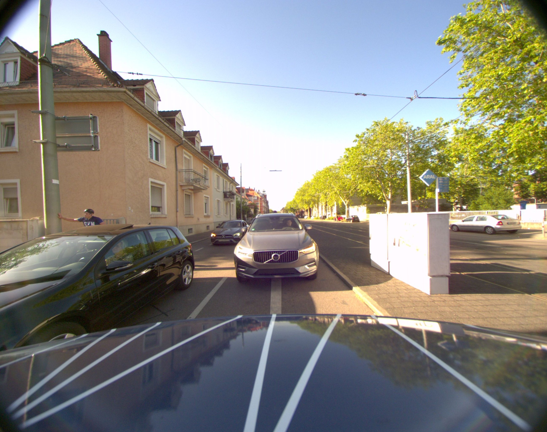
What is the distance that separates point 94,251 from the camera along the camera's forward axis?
2.56m

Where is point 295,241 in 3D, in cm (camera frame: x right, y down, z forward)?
(51, 55, 460)

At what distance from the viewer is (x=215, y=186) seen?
76.0ft

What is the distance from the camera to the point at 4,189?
30.9 ft

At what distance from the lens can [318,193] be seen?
6470 cm

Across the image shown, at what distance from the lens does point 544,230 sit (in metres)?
13.9

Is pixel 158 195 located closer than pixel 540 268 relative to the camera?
No

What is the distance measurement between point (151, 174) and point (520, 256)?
16.7m

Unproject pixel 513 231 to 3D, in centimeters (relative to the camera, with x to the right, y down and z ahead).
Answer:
(1687, 94, 1355)

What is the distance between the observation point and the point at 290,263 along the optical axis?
3.80 metres

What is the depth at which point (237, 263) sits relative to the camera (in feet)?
13.3

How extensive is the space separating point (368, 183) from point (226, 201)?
23545 mm

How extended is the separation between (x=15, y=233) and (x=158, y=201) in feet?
21.8

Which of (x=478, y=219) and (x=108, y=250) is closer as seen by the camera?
(x=108, y=250)

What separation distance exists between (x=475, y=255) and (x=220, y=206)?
2336 centimetres

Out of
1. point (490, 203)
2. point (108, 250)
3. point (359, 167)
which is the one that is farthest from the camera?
point (359, 167)

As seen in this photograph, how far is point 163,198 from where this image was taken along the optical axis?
12506 mm

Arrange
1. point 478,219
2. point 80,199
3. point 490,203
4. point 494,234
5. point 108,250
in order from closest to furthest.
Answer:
point 108,250 → point 80,199 → point 494,234 → point 478,219 → point 490,203

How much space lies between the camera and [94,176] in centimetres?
921

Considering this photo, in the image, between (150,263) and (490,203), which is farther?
(490,203)

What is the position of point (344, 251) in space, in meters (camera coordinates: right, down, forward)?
(2.90, 1.40, 7.99)

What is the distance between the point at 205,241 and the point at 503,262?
14409mm

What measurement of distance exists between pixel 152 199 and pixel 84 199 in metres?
2.97
